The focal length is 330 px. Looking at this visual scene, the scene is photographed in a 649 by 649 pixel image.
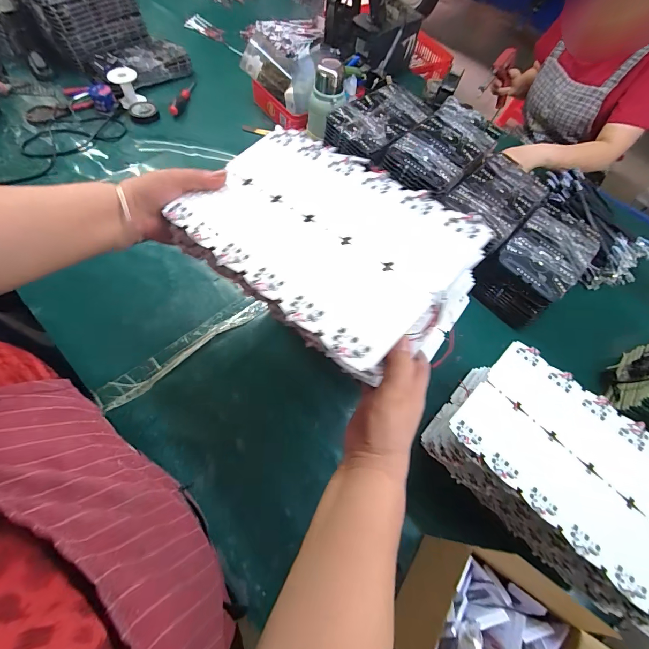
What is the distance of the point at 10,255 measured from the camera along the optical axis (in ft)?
1.048

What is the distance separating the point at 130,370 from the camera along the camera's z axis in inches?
21.65

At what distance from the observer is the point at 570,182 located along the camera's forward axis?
70.9cm

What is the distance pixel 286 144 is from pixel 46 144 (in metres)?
0.764

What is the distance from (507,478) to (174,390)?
48.8 cm

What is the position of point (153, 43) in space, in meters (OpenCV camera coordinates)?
(-0.513, -0.842, 0.986)

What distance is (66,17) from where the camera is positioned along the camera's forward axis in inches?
32.96

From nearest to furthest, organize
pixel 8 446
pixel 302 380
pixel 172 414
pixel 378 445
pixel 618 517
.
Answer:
1. pixel 8 446
2. pixel 378 445
3. pixel 618 517
4. pixel 172 414
5. pixel 302 380

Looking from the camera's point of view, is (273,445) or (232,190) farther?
(273,445)

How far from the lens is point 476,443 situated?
390 millimetres

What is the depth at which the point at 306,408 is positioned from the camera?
0.554m

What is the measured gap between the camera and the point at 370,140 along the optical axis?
69.9cm

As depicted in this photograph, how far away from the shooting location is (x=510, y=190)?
66.6cm

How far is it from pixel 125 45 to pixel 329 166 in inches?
39.86

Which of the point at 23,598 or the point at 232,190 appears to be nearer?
the point at 23,598

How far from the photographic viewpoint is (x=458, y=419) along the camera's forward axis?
404mm

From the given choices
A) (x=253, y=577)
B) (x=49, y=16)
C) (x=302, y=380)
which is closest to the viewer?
(x=253, y=577)

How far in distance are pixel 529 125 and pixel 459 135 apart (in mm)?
581

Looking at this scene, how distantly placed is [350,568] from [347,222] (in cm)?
29.4

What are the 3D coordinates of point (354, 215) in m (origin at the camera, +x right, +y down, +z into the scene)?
(0.031, -0.111, 0.335)

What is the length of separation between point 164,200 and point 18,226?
0.451ft

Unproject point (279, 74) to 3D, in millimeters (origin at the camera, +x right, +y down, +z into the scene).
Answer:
(-114, -638, 839)

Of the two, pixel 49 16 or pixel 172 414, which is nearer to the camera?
pixel 172 414
